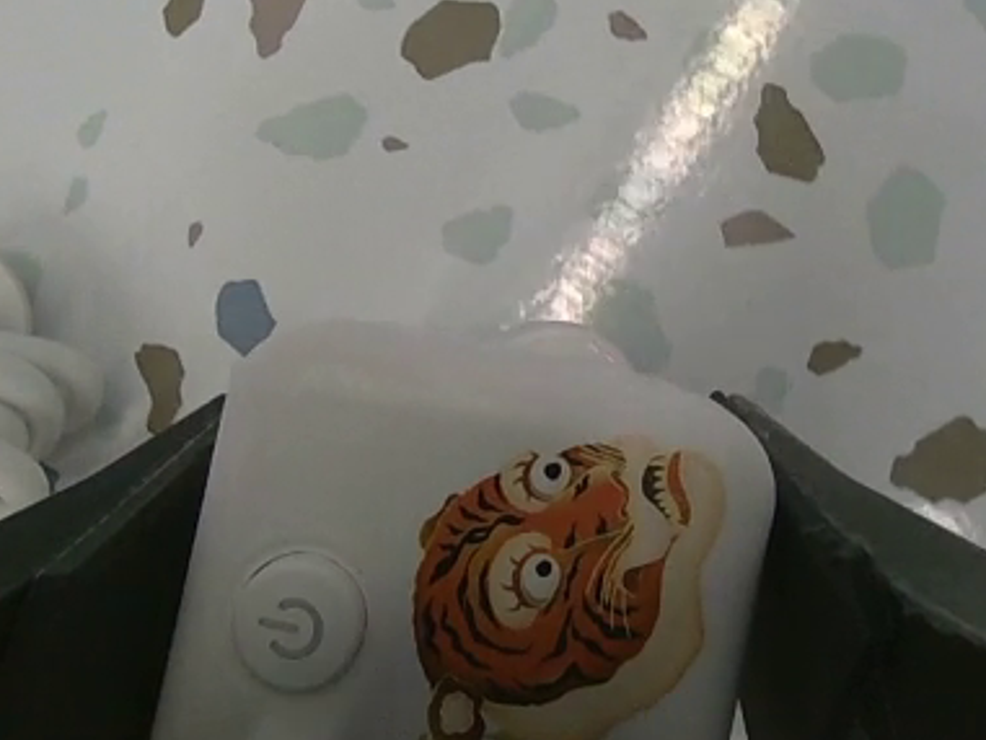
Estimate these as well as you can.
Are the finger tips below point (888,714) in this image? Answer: no
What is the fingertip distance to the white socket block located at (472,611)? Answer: ~5.8 cm
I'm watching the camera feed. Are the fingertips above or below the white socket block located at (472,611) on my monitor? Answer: above
